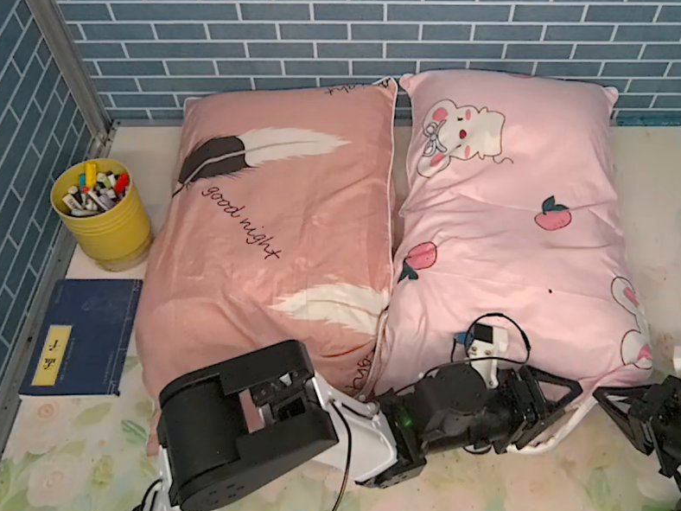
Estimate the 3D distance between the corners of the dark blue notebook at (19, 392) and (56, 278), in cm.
17.7
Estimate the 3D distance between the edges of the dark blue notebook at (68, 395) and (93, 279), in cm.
17.9
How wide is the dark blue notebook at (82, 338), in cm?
13.4
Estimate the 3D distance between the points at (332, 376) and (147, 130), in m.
0.66
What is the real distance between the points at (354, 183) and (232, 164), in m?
0.21
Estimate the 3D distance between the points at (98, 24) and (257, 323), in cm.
60.9
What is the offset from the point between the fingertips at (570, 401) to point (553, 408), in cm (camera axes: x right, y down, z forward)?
-3.8, -1.3, -6.1
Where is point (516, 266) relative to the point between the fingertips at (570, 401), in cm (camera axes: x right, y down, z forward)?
-4.8, -15.5, 9.2
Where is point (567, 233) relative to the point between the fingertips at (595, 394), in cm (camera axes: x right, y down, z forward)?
1.3, -18.2, 16.1
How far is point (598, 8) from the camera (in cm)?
108.1
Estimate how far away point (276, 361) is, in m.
0.53
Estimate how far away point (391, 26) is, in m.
1.10
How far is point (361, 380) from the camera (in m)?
0.88
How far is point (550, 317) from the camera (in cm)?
83.9
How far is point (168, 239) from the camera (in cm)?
97.8
